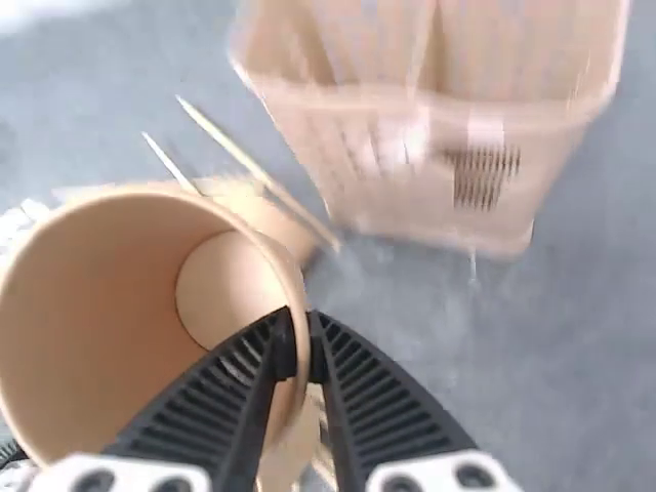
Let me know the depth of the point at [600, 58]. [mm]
Close to 173 millimeters.
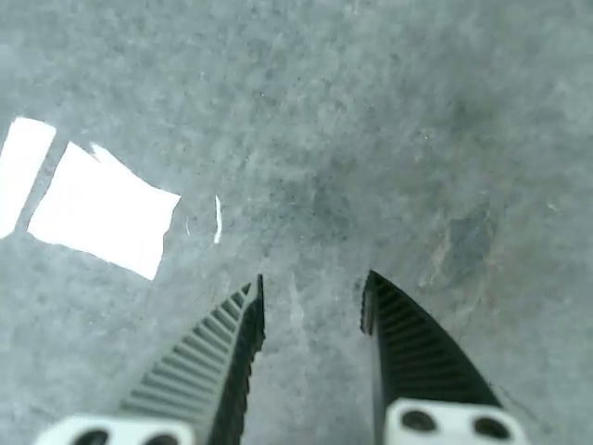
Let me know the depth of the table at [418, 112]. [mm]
Close to 136 millimeters.
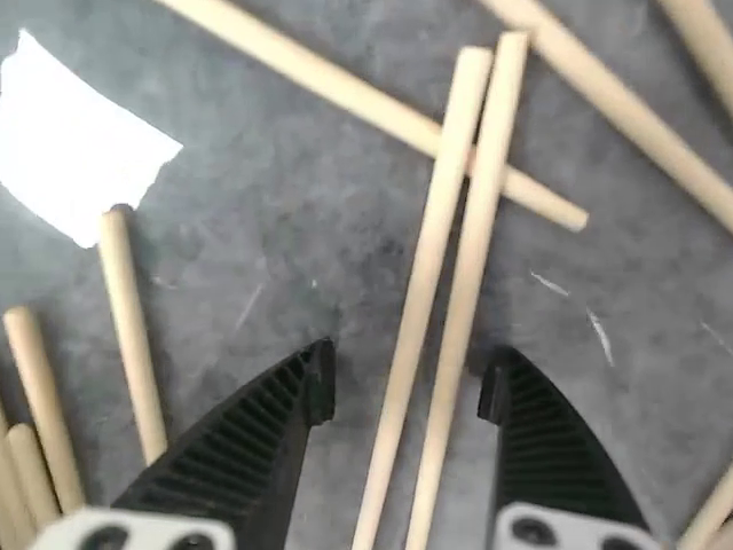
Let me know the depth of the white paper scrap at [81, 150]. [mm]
Close to 109 millimeters.
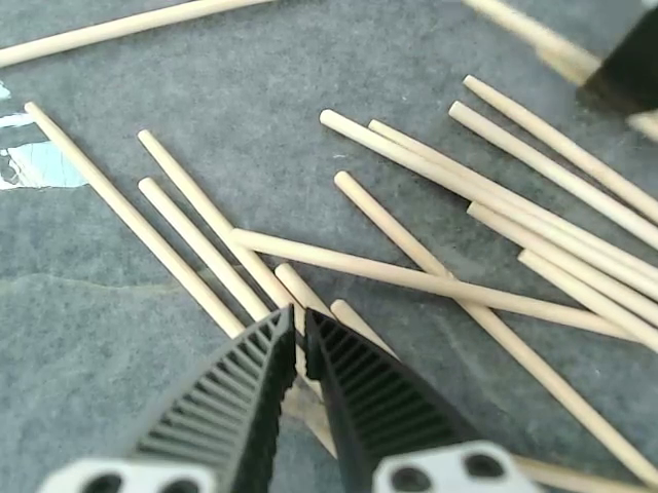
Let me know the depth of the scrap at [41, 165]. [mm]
Close to 162 millimeters.
